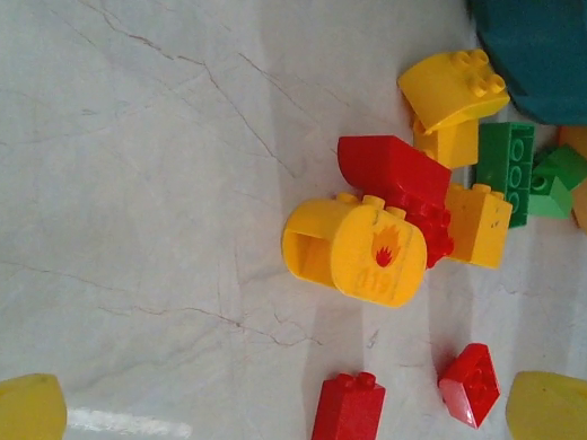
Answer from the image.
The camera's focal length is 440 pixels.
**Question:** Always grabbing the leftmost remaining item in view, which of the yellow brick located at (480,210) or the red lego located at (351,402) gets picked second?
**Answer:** The yellow brick.

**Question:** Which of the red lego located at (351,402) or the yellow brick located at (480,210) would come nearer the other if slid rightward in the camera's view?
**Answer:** The red lego.

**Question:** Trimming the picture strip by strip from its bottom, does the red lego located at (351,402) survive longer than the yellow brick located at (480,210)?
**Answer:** No.

